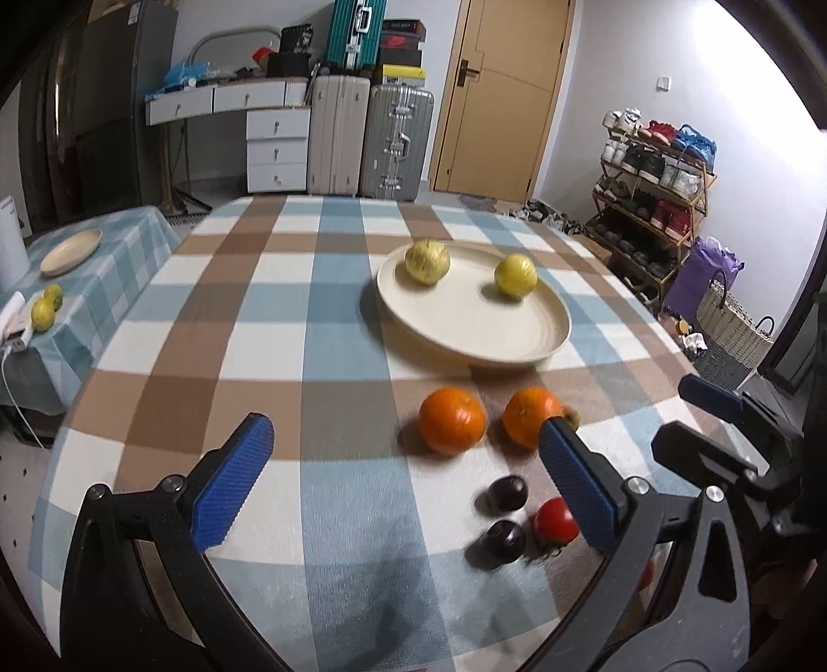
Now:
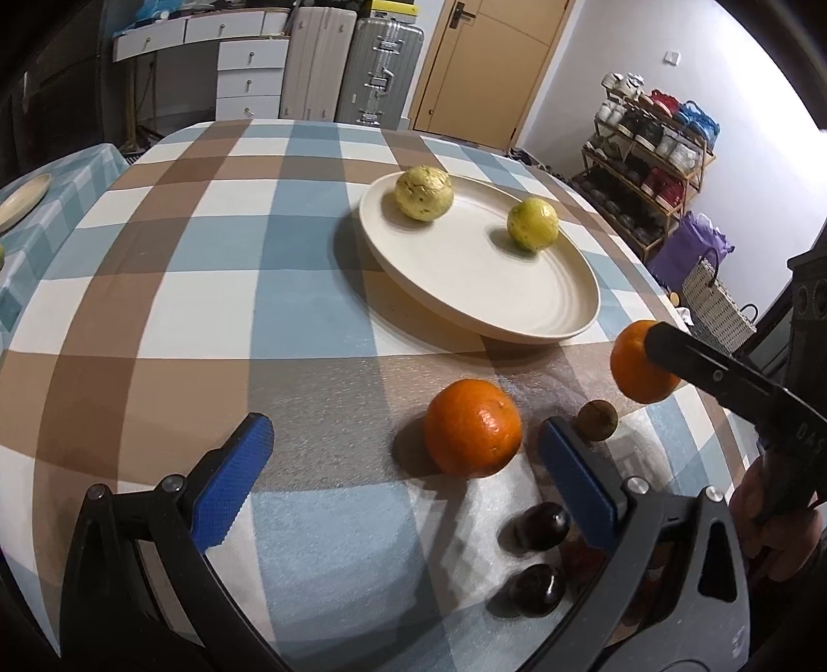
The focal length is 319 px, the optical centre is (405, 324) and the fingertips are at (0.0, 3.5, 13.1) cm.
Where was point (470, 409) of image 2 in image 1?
[447, 406]
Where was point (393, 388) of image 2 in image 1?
[401, 399]
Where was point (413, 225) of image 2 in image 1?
[420, 287]
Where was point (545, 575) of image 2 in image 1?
[506, 526]
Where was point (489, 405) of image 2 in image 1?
[460, 403]
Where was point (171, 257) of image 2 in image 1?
[238, 312]
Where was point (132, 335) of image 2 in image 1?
[214, 363]
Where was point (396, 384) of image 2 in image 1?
[403, 397]
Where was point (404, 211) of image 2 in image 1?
[413, 277]
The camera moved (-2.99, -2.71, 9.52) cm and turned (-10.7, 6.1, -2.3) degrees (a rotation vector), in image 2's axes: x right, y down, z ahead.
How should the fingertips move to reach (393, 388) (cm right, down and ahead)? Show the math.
Same point in image 1: (401, 399)
Lens distortion: small
Without the rotation = (401, 399) rotated by (10.7, -6.1, 2.3) degrees = (366, 337)
Disparity in y = 337 - 388 = -51 px
Pixels from centre = 337 - 324 = 13 px
Depth = (focal length · move down - pixels from centre · move ahead) / disparity = (319 · (-2.71) - 13 · 9.52) / (-51) = (-864.49 - 123.76) / (-51) = -988.25 / (-51) = 19.4 cm
Right of the camera = (x - centre x) · depth / focal length = (393 - 405) · 19.4 / 319 = -0.7 cm
Down from the camera = (y - centre y) · depth / focal length = (388 - 324) · 19.4 / 319 = 3.9 cm
From the fingertips = (right, down, depth) - fingertips = (-0.7, 3.9, 19.4) - (0.0, 3.5, 13.1) = (-0.7, 0.4, 6.3) cm
If I closed now, would that point be between the fingertips? no
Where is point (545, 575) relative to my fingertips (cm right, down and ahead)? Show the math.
Same point in image 1: (506, 526)
Lens distortion: too large to triangulate
Estimated depth ≈ 12.2 cm
Right of the camera ≈ 7.7 cm
Down from the camera ≈ 13.9 cm
From the fingertips = (right, down, depth) - fingertips = (7.7, 13.9, 12.2) - (0.0, 3.5, 13.1) = (7.7, 10.4, -0.9) cm
If I closed now, would that point be between the fingertips? no
